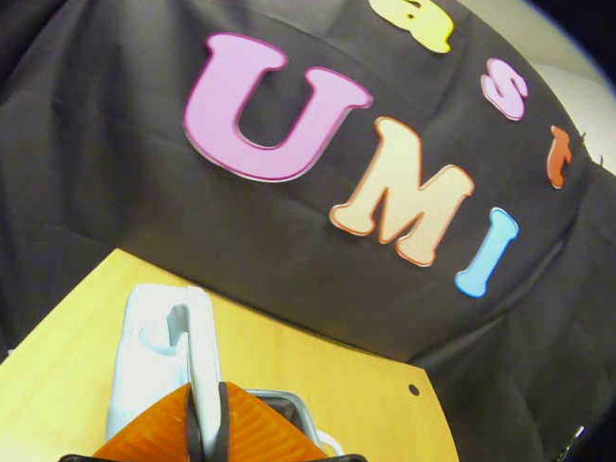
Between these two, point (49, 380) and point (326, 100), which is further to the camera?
point (326, 100)

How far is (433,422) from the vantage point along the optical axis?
2.248ft

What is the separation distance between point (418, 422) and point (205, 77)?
108.0cm

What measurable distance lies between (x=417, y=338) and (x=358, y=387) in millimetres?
263

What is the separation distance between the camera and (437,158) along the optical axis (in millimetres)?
643

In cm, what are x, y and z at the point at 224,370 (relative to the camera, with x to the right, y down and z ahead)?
(-14.5, 30.6, 50.5)

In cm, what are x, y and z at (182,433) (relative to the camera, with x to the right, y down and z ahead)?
(-3.7, 8.0, 7.5)

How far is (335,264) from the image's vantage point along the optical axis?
2.309 feet

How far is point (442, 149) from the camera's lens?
0.639m

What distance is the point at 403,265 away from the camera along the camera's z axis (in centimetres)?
73.5

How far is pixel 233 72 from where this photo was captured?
0.504m

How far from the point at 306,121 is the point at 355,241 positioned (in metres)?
0.314

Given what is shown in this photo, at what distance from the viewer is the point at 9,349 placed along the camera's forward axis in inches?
22.34

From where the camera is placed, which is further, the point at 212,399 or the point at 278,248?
the point at 278,248

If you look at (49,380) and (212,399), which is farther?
(49,380)

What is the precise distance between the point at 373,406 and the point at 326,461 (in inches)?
28.34

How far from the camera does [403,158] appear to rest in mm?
625

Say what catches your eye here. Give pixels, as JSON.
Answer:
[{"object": "lid handle", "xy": [203, 356]}]
